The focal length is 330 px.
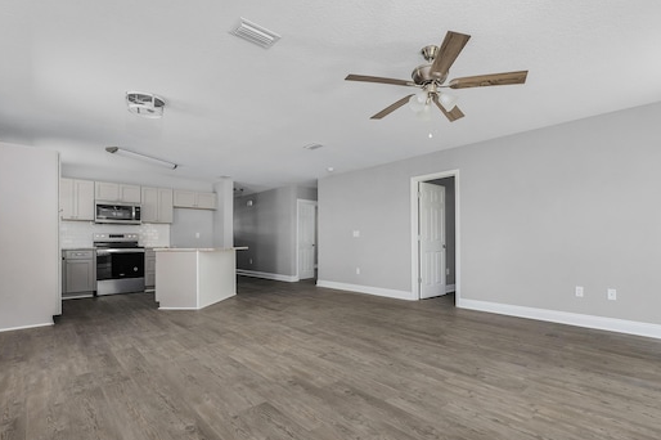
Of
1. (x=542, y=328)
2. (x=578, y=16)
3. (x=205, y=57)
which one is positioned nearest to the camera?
(x=578, y=16)

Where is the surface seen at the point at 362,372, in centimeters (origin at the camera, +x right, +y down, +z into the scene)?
(26, 123, 256)

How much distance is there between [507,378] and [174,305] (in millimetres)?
4735

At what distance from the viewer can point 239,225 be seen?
1073cm

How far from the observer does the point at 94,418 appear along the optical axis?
6.49ft

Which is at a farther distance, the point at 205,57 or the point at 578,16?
the point at 205,57

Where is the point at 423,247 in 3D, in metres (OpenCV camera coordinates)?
(1.71, 0.52, 5.81)

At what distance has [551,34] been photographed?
7.63 ft

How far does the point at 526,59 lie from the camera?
104 inches

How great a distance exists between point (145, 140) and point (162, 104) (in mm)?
1676

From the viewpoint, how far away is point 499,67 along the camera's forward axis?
2756 mm

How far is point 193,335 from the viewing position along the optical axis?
3.73 m

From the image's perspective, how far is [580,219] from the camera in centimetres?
383

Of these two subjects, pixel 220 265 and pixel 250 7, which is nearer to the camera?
pixel 250 7

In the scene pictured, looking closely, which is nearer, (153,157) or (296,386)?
(296,386)

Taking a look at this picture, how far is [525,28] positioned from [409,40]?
31.3 inches

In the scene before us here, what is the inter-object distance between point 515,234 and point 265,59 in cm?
381

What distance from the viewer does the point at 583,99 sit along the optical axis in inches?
132

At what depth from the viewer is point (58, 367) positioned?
284cm

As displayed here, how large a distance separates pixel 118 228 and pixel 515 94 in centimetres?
761

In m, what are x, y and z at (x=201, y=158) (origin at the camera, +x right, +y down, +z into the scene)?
(-2.28, -1.07, 6.14)

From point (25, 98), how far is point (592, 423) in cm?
559

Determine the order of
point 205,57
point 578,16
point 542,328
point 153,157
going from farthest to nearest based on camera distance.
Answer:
point 153,157 > point 542,328 > point 205,57 > point 578,16
